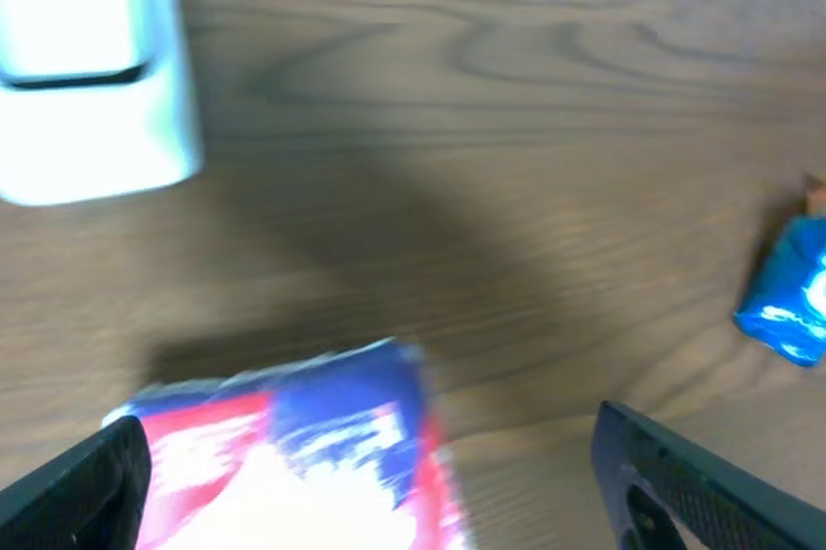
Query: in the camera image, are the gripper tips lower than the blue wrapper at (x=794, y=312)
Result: Yes.
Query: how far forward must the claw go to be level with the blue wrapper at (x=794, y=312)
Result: 20.6 centimetres.
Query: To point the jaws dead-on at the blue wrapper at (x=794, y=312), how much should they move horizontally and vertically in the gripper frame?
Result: 27.7 centimetres to the right, then 8.2 centimetres down.
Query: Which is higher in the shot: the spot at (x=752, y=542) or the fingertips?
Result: The fingertips.
